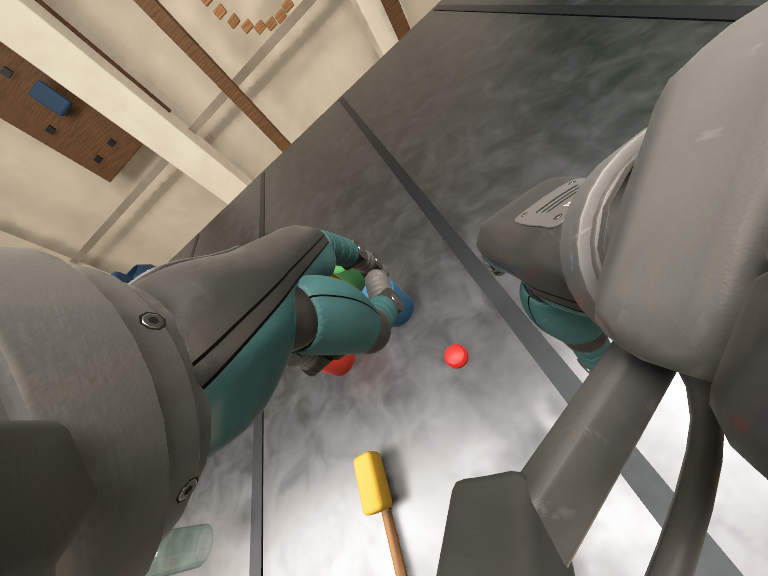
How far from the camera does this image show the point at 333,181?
821 mm

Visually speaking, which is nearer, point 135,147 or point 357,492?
point 357,492

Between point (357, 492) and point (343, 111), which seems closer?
point (357, 492)

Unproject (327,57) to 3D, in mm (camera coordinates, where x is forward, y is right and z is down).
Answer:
(2956, -615, -2509)

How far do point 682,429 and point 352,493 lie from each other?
13.94 inches

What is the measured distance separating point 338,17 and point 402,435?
12.593ft

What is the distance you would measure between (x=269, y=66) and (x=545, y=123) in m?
3.494

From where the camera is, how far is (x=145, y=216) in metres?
3.526

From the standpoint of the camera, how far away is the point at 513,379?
1.040 feet

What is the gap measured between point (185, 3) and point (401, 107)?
3155mm

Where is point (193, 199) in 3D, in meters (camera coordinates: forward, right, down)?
(3.551, -2.491, -1.157)

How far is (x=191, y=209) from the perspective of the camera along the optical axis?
362.9 centimetres

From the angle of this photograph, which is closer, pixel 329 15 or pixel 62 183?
pixel 329 15

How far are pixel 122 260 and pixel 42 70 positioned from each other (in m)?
2.335

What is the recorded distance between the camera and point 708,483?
0.035 metres

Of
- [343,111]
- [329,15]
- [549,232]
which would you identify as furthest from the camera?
[329,15]

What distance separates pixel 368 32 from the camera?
2.717m

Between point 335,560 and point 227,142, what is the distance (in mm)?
3986

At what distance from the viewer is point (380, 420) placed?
383mm

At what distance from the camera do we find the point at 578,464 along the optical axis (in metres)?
0.052

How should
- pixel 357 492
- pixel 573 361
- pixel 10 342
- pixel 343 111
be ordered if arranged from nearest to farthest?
pixel 10 342 < pixel 573 361 < pixel 357 492 < pixel 343 111

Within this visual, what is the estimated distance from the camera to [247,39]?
8.818ft

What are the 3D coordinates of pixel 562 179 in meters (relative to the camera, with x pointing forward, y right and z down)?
(0.143, 0.094, -0.057)
